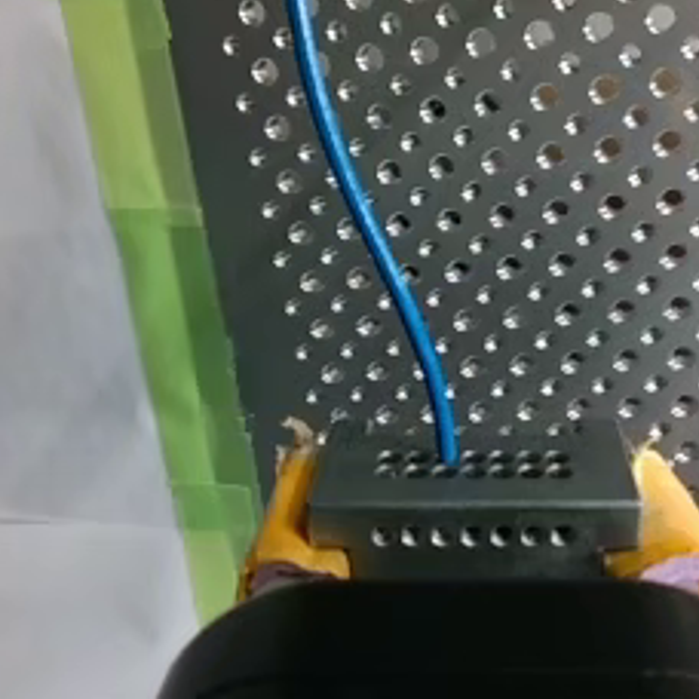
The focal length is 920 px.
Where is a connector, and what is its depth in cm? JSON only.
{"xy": [473, 495], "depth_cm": 12.0}
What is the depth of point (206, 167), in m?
0.354
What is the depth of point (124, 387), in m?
0.409
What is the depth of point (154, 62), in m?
0.342
